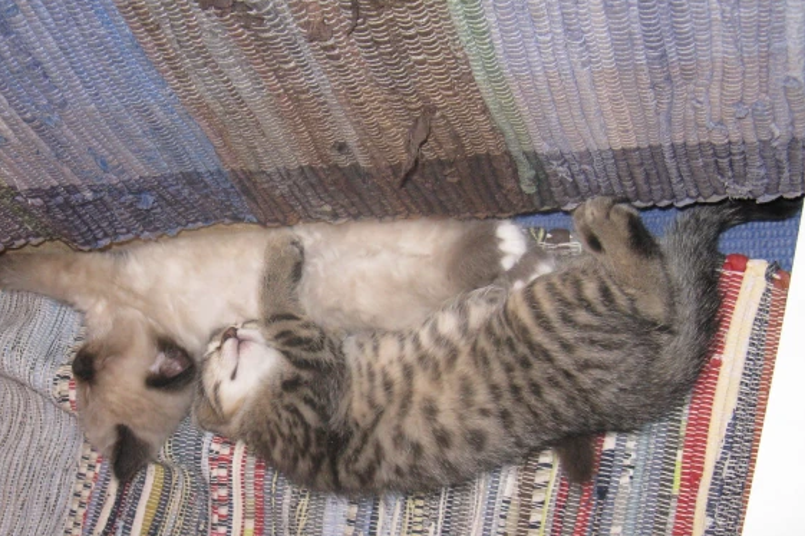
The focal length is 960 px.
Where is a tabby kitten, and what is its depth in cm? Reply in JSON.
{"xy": [475, 359], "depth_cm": 47.3}
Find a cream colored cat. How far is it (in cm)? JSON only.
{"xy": [223, 288], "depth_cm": 55.3}
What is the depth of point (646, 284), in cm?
42.9
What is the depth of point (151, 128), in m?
0.378
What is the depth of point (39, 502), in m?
0.549
